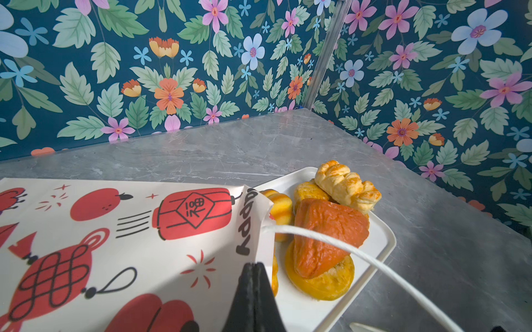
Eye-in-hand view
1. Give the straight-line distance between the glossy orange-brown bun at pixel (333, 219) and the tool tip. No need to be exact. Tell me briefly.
The glossy orange-brown bun at pixel (333, 219) is 0.19 m away.
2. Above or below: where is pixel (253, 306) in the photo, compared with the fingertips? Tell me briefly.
Pixel (253, 306) appears below the fingertips in the photo.
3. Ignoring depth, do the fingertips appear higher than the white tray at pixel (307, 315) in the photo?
Yes.
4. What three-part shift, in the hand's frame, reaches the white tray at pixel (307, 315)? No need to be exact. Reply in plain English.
0.07 m right, 0.17 m down and 0.07 m forward to reach the white tray.
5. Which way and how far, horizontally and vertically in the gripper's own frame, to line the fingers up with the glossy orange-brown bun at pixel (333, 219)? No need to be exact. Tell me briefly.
Move the gripper 0.11 m right and 0.08 m down.
